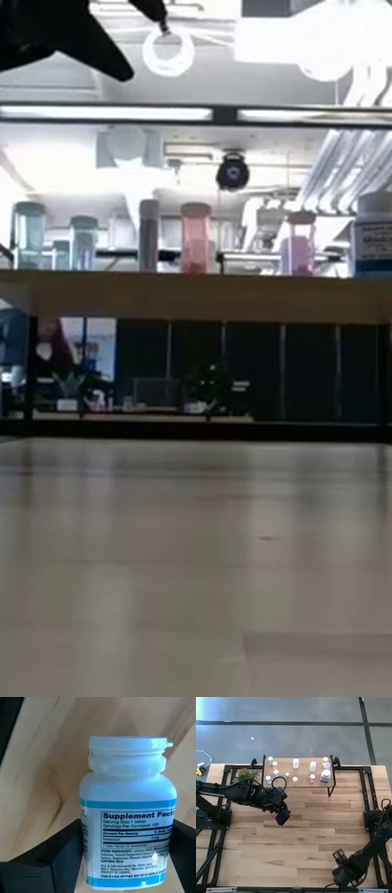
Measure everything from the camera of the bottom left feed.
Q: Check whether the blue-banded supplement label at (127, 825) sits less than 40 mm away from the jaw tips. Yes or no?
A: yes
